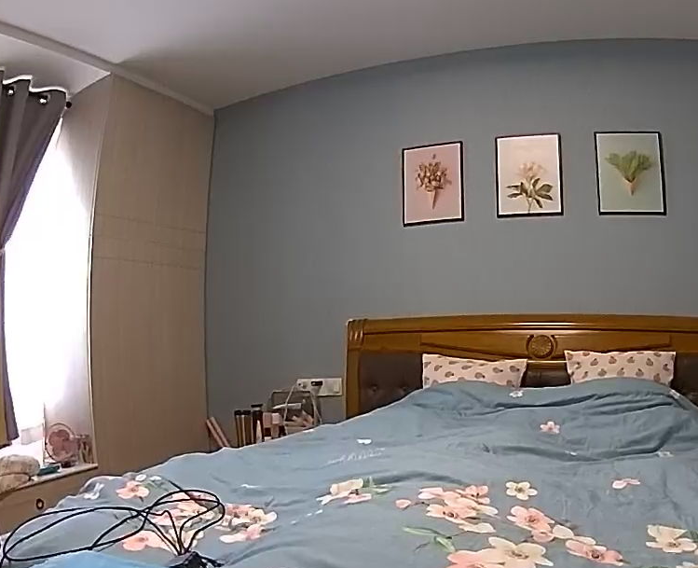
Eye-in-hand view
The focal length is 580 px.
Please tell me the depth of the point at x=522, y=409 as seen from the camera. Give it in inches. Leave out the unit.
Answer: 74.6
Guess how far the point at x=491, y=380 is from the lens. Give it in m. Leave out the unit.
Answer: 2.188
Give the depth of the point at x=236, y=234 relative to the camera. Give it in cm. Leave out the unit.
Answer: 319.5
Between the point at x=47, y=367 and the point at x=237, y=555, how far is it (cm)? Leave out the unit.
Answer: 227.9
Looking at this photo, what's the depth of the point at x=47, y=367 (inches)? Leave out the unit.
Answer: 102.8
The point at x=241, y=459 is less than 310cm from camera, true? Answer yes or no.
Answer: Yes.
